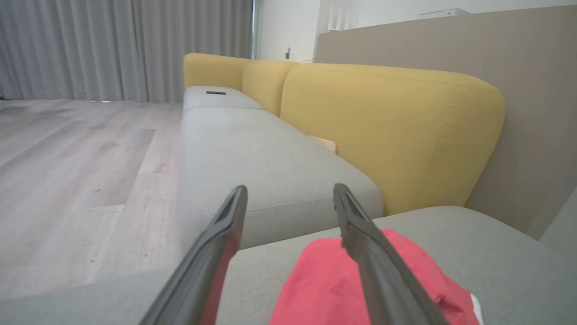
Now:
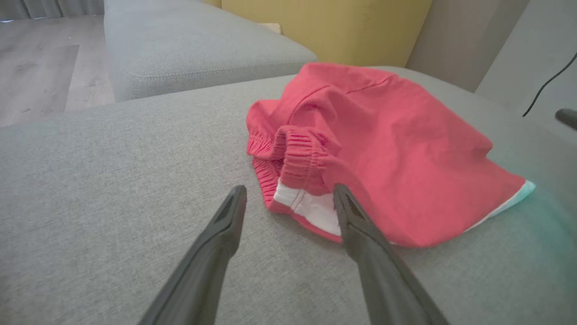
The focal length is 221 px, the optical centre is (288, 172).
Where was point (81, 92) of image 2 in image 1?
[147, 178]
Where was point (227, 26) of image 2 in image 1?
[289, 148]
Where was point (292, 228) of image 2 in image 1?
out of view
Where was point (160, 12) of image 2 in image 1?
[232, 128]
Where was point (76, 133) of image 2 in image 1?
out of view
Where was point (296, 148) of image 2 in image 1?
out of view
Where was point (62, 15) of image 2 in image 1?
[148, 100]
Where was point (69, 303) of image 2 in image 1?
out of view
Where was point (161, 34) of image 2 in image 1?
[232, 159]
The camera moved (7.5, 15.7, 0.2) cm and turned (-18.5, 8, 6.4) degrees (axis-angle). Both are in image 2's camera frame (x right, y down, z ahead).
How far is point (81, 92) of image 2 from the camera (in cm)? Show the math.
In image 1: (147, 178)
Lens distortion: too large to triangulate
Depth by eye ≈ 103.2 cm
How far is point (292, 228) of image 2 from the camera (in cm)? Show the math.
In image 1: out of view, so can't triangulate
Depth by eye ≈ 15.7 cm
